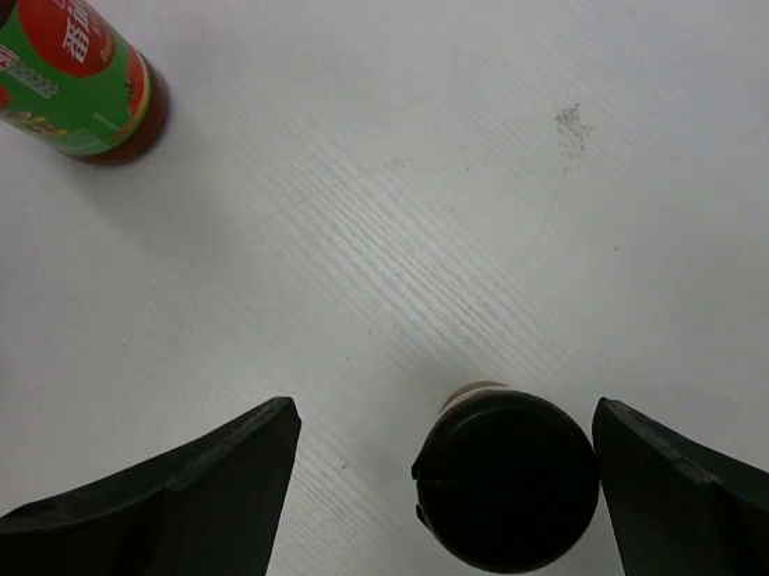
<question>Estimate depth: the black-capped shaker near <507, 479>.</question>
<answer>It's 4.7 in away.</answer>
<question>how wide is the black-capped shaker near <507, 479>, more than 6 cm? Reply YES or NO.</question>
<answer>NO</answer>
